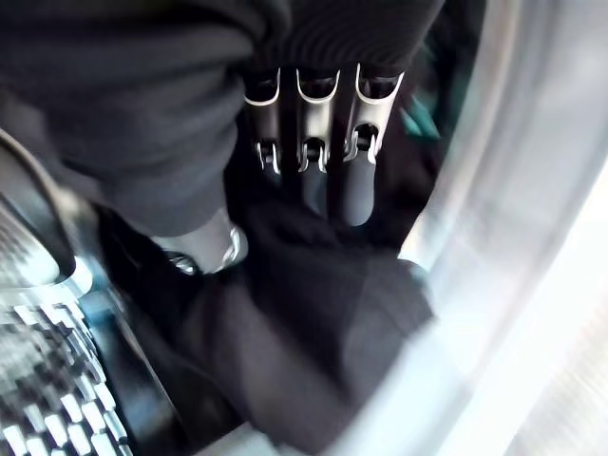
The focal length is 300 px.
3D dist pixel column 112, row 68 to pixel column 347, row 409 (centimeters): 14
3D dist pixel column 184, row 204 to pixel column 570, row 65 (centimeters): 14
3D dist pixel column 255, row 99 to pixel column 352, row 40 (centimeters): 4
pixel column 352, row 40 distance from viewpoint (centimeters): 7
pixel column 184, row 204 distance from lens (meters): 0.07
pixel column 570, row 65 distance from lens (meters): 0.11
